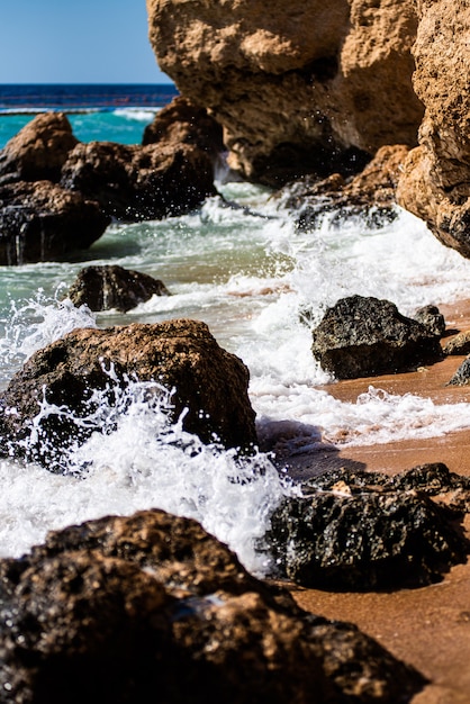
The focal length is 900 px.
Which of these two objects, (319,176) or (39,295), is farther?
(319,176)

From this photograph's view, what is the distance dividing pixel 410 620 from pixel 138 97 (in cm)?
6140

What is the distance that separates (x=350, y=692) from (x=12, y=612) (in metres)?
0.77

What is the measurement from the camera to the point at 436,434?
4.18m

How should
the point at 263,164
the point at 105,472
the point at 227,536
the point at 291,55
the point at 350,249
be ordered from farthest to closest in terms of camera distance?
the point at 263,164 > the point at 291,55 > the point at 350,249 > the point at 105,472 > the point at 227,536

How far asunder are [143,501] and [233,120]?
42.9 feet

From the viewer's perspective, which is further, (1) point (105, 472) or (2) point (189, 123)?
(2) point (189, 123)

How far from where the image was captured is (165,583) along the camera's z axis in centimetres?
209

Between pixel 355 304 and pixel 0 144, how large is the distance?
3122 cm

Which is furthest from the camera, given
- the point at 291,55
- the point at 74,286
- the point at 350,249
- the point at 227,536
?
the point at 291,55

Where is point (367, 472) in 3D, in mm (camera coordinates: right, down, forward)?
(536, 491, 3652)

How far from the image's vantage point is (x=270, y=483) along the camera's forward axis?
3262 mm

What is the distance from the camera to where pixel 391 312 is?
230 inches

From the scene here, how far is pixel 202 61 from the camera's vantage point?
46.7 ft

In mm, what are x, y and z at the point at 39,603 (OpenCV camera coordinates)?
(-408, 526, 1883)

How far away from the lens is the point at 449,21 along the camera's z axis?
18.8ft

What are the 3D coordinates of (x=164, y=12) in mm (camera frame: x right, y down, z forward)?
(-1110, -5353, 14211)

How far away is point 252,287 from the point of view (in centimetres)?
873

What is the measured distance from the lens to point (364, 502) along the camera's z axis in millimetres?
3029

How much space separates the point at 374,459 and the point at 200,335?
3.68 feet

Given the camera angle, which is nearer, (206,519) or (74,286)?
(206,519)

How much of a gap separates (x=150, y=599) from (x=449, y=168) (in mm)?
5011

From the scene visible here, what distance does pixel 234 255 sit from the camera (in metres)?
11.2
